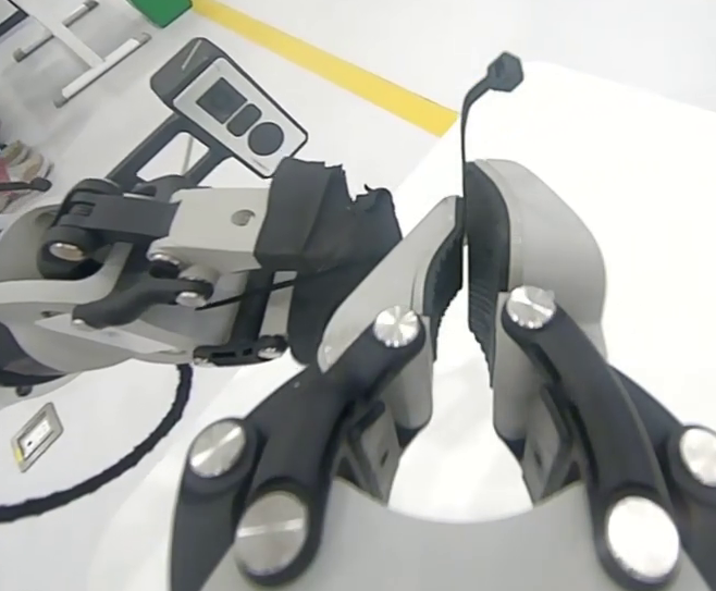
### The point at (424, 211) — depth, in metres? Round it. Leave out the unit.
0.45

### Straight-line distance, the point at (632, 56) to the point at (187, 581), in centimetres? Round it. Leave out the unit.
151

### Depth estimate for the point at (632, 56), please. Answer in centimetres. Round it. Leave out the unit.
114

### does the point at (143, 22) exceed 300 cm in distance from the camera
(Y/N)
N

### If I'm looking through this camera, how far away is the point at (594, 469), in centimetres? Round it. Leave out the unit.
7

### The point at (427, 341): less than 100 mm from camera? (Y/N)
Y

